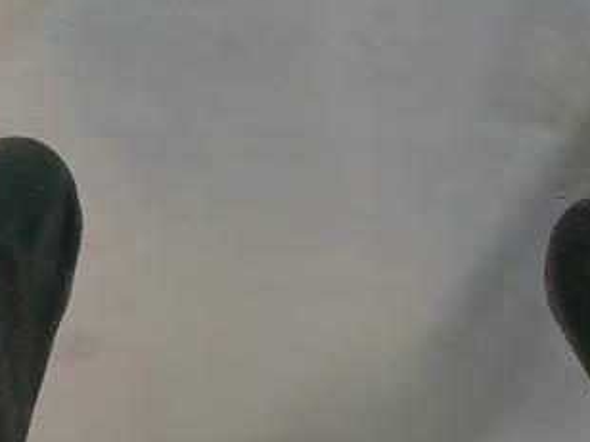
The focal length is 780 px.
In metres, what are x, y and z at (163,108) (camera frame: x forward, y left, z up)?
(0.331, 0.056, 0.048)

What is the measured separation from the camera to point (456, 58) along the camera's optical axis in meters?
0.32

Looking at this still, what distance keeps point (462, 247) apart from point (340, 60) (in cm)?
10.9

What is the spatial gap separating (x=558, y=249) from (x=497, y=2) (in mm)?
228

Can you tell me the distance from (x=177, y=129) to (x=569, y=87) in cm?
16.8

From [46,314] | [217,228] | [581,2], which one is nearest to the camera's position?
[46,314]

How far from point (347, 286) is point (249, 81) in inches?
4.44

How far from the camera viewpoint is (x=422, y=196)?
0.35m

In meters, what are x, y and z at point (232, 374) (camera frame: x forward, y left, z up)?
(0.403, 0.032, -0.078)

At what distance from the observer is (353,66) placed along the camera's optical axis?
32.4cm

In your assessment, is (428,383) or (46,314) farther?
(428,383)

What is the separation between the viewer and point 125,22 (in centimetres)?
31.3

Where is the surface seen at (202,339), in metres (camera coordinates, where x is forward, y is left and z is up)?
(0.391, 0.046, -0.059)

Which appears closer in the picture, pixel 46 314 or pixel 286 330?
pixel 46 314

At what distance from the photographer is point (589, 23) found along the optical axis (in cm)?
31.7

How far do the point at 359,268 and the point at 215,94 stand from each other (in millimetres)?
109

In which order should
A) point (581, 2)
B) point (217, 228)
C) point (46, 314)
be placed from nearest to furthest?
point (46, 314), point (581, 2), point (217, 228)

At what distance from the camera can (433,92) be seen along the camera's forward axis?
13.02 inches

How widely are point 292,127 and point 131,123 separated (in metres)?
0.07

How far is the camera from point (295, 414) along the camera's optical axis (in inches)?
16.45

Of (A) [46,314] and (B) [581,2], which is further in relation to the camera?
(B) [581,2]

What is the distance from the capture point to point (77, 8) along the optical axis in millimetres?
310

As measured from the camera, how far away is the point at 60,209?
95 mm
